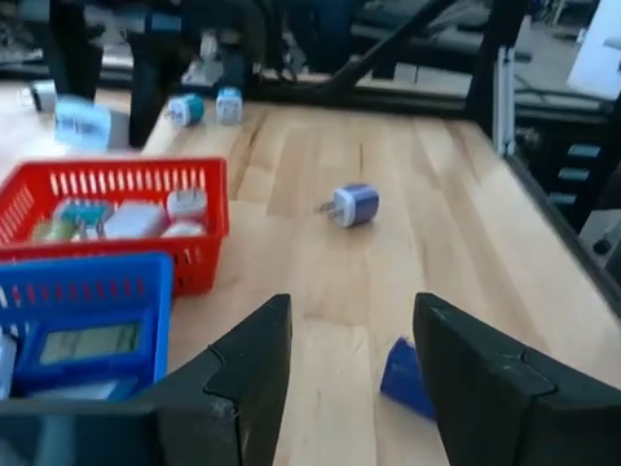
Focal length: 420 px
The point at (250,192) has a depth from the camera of 41.7 cm.
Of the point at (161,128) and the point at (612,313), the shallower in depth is the point at (612,313).
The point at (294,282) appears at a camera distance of 31.2 cm.
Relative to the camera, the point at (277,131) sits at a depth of 55.2 cm.
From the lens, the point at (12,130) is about 50.1 cm away.
